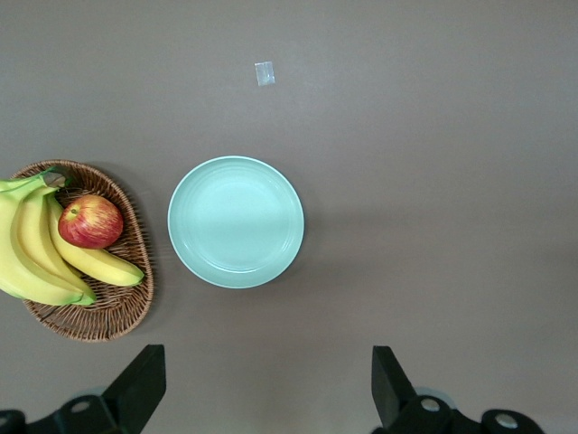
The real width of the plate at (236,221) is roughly 20 centimetres.
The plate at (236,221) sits 53 centimetres from the camera.
